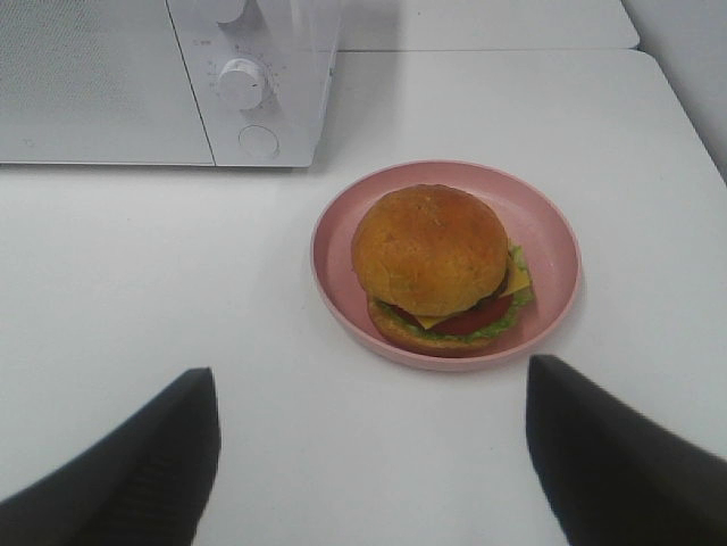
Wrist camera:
Operator: Depth of the point at x=275, y=205 from the viewer? Tell me briefly.
Robot: Roughly 527 millimetres.
Operator: Relative to the camera, is the point at x=533, y=319 farther off than the burger at x=437, y=267?
Robot: Yes
Operator: For this image, determine the depth of the white microwave at x=160, y=80. Answer in a sentence.
Robot: That's 473 millimetres.
Operator: Depth reading at the pink plate at x=548, y=239? Answer in a sentence.
Robot: It's about 463 millimetres away.
